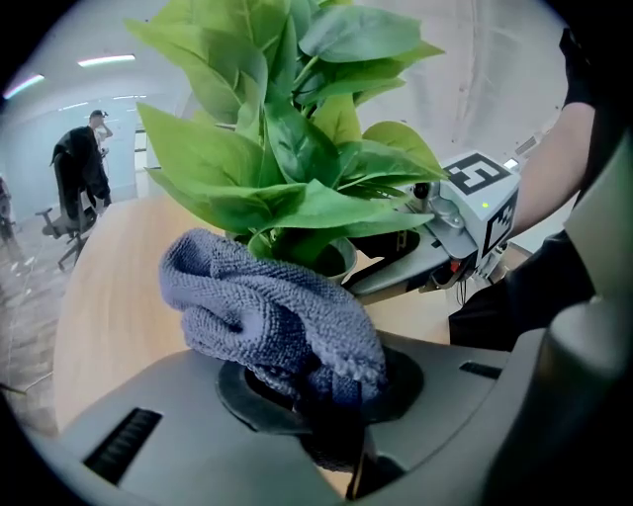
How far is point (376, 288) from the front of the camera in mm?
108
